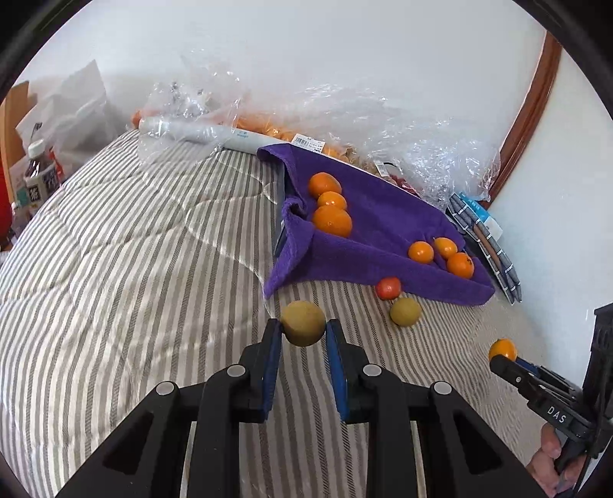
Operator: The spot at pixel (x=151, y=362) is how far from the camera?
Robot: About 101 millimetres.
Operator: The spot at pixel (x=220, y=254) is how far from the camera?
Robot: About 175 millimetres.
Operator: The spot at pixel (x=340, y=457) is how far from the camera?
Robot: About 100 millimetres.
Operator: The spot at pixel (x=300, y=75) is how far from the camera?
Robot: About 355 millimetres.
